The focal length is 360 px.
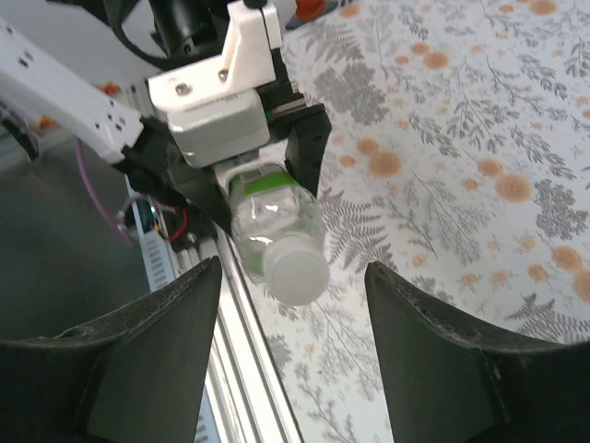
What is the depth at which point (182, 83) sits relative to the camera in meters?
0.16

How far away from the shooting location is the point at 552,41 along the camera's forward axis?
22.40 inches

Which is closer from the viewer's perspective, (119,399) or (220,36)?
(119,399)

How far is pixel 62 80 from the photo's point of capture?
15.45 inches

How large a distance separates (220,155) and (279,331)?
1.113ft

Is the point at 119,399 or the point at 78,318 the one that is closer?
the point at 119,399

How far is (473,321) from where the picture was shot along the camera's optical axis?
84 mm

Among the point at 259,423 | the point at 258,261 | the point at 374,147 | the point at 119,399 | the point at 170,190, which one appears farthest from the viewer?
the point at 374,147

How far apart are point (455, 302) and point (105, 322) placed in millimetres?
428

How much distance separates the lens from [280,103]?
169 millimetres

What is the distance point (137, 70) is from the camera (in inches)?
28.45

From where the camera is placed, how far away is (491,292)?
0.43 meters

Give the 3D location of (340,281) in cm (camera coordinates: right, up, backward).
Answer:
(5.7, -7.9, -47.4)

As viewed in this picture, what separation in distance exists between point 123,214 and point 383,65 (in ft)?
1.66

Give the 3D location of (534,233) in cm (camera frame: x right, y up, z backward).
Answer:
(29.6, -1.7, -44.8)

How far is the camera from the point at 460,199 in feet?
1.60

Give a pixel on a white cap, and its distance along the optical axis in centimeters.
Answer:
[297,274], 18.1 centimeters

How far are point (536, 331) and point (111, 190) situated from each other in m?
0.65
